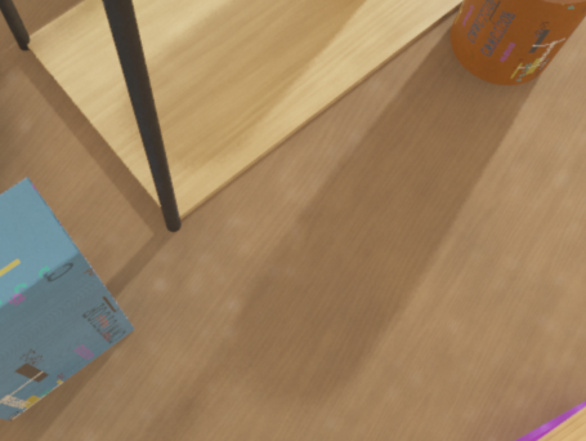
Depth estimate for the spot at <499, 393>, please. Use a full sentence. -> The estimated depth of the spot at <499, 393> from the camera is 18.3 inches.
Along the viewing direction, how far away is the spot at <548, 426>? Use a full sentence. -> The spot at <548, 426> is at a depth of 17.6 inches.
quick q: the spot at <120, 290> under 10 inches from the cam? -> No.
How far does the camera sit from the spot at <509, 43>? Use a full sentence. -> The spot at <509, 43> sits 18.9 inches from the camera.
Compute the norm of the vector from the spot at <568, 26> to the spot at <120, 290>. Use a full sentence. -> The spot at <120, 290> lies at a distance from the spot at <568, 26> of about 12.8 inches.
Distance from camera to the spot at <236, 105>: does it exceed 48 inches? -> No.
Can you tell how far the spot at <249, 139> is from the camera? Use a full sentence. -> Looking through the camera, the spot at <249, 139> is about 19.6 inches away.
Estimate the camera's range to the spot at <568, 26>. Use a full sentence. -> Seen from the camera, the spot at <568, 26> lies at a depth of 18.2 inches.
